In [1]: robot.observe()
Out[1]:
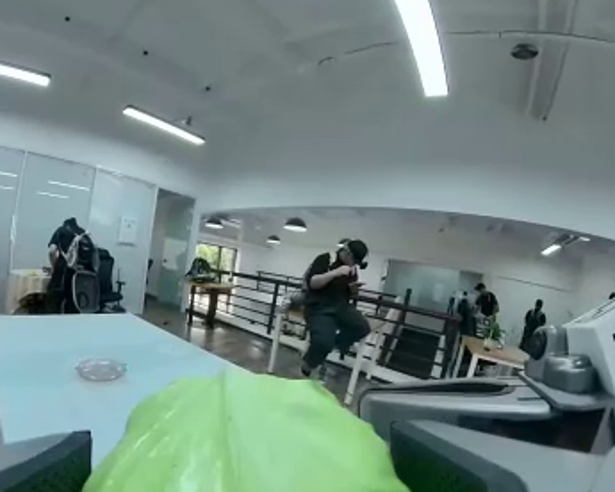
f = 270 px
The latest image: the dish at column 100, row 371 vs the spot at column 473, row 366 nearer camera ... The dish at column 100, row 371.
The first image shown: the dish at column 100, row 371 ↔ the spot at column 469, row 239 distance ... 16.5 feet.
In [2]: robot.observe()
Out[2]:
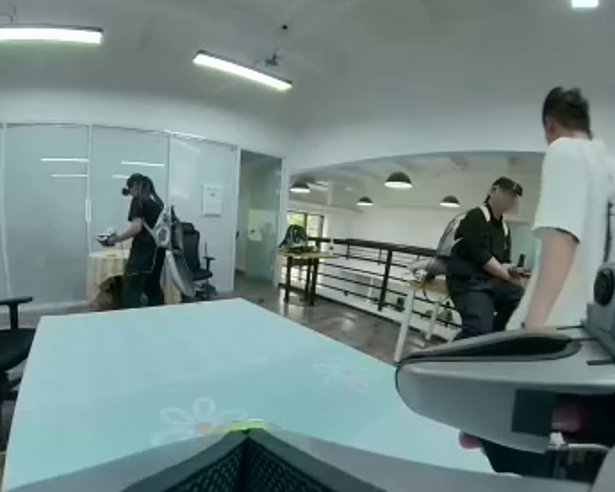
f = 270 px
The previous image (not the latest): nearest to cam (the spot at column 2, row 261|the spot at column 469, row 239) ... The spot at column 2, row 261.
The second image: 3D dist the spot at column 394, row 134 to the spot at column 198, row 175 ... 8.9 feet.
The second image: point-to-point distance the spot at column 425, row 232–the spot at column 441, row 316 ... 4.7 feet.
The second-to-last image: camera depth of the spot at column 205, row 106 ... 12.4 feet.
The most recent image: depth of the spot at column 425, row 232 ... 13.7 feet.
